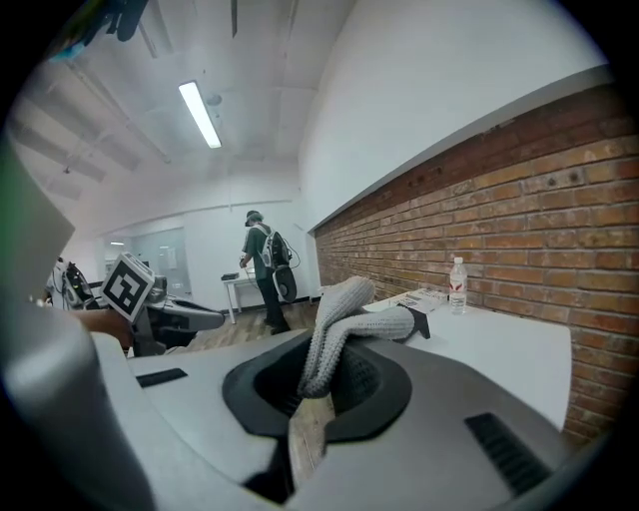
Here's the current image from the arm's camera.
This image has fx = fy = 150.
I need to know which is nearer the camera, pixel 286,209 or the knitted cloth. the knitted cloth
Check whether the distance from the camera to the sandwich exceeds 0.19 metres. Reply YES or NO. I can't find the sandwich in this picture.
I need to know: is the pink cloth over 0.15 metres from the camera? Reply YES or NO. I can't see the pink cloth here.
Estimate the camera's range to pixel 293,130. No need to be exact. 2.2 metres
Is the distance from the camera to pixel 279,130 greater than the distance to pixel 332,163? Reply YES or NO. YES
